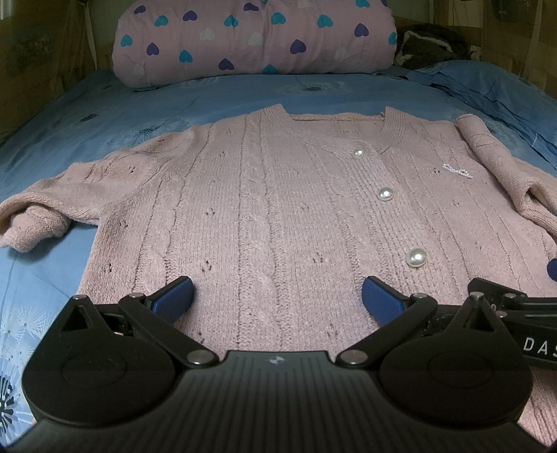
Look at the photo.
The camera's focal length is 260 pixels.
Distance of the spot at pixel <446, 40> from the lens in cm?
79.0

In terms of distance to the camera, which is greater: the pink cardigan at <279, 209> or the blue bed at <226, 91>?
blue bed

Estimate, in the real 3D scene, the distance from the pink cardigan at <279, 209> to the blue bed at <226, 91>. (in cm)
45.4

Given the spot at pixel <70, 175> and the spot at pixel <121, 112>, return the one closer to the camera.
spot at pixel <70, 175>

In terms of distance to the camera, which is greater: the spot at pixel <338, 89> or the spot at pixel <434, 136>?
spot at pixel <338, 89>

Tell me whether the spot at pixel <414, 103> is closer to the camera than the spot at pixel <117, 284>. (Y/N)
N

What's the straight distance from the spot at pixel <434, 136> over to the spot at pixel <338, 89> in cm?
30.4

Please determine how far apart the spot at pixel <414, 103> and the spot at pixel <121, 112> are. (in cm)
66.8

